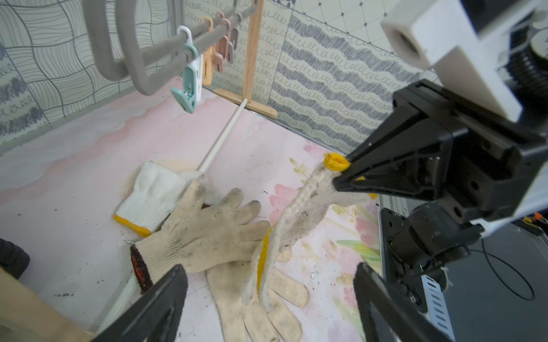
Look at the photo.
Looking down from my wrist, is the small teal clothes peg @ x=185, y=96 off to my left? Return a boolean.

true

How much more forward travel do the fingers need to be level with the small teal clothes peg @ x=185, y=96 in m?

0.153

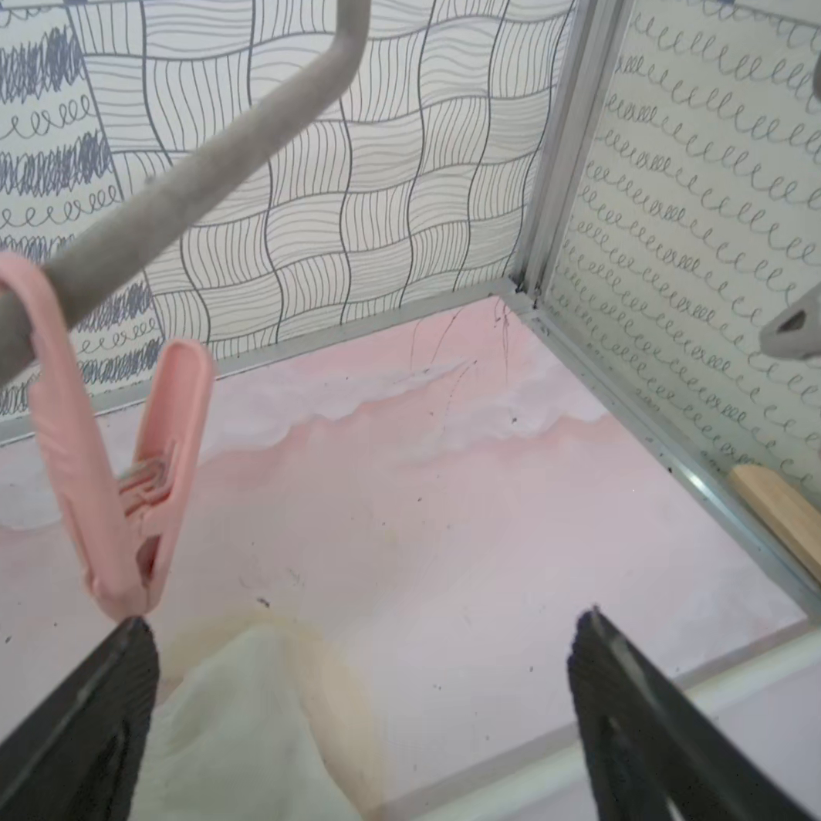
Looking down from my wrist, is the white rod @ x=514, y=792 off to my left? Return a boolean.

false

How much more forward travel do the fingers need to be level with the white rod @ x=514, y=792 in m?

0.076

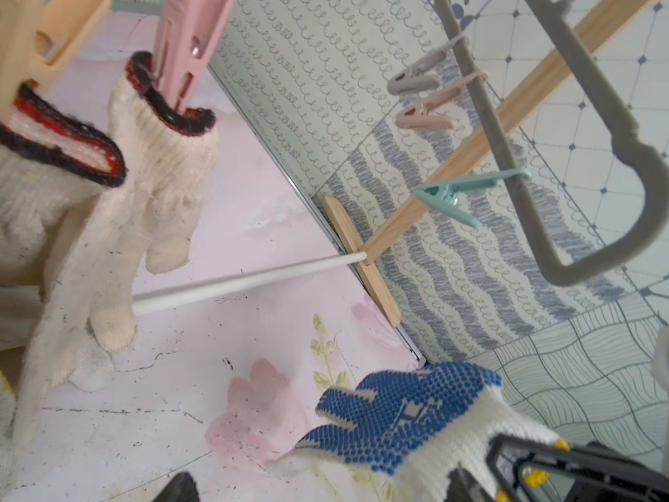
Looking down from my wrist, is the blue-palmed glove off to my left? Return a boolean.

false

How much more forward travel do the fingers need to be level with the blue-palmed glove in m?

0.085

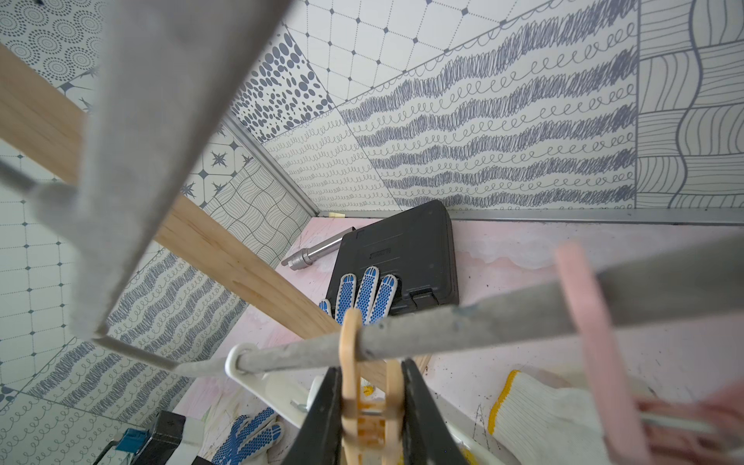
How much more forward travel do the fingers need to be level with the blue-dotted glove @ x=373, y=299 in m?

0.266

